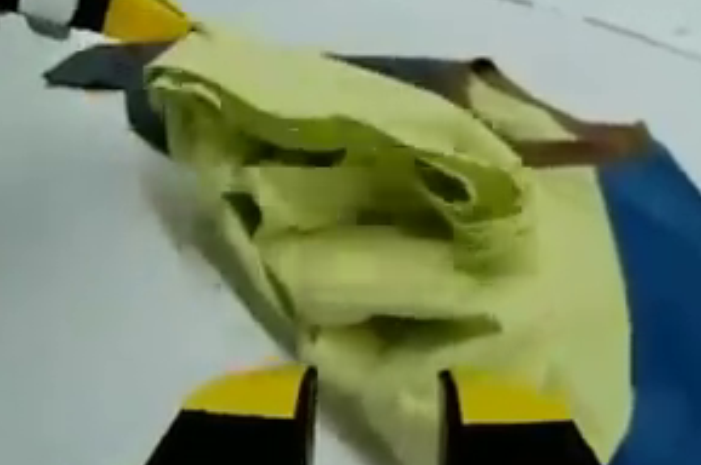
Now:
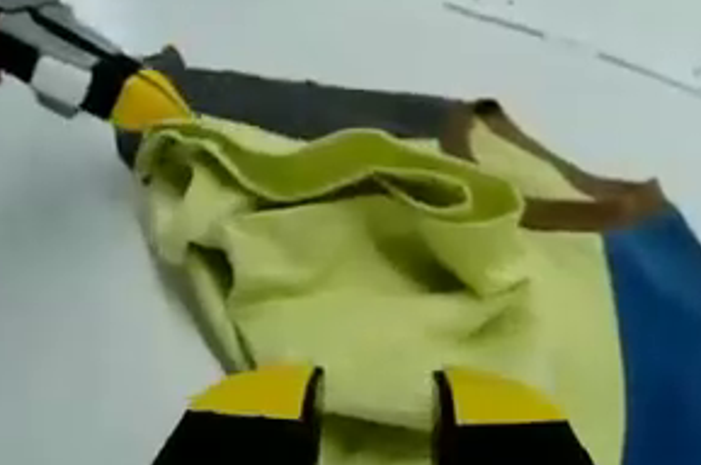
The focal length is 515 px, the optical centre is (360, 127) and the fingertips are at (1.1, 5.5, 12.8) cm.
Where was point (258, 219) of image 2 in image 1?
[264, 169]
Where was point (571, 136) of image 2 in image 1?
[562, 92]
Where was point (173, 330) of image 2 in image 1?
[190, 279]
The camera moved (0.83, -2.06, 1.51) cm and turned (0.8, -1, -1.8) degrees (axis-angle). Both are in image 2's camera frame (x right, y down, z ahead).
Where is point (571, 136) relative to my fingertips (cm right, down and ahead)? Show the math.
In image 1: (562, 92)
Lens distortion: too large to triangulate
Depth ≈ 29.2 cm
Right of the camera ≈ 12.7 cm
Down from the camera ≈ 0.5 cm
From the fingertips = (right, down, depth) - fingertips = (12.7, 0.5, 29.2) - (1.1, 5.5, 12.8) = (11.6, -5.0, 16.4) cm
Between the fingers? no
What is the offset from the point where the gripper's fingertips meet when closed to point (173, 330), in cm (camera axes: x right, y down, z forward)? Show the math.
In image 1: (190, 279)
Lens distortion: too large to triangulate
Depth ≈ 20.9 cm
Right of the camera ≈ -8.4 cm
Down from the camera ≈ 9.2 cm
From the fingertips = (right, down, depth) - fingertips = (-8.4, 9.2, 20.9) - (1.1, 5.5, 12.8) = (-9.5, 3.7, 8.1) cm
Between the fingers? no
